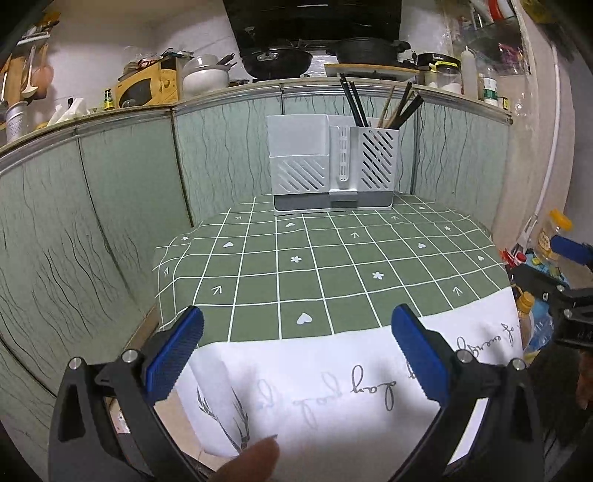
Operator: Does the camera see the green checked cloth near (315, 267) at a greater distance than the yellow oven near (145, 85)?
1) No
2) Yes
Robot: 1) No
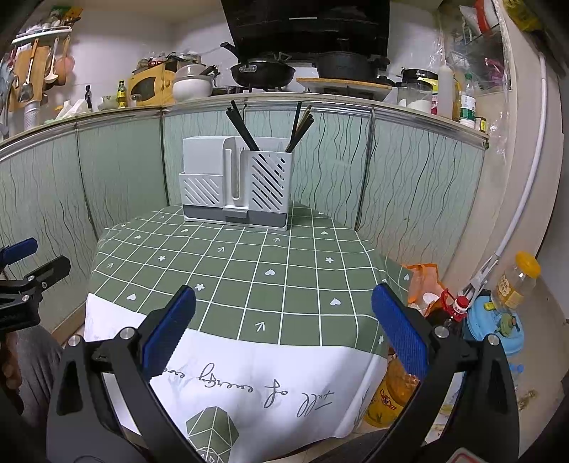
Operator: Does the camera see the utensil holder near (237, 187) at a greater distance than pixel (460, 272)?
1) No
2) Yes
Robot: 1) No
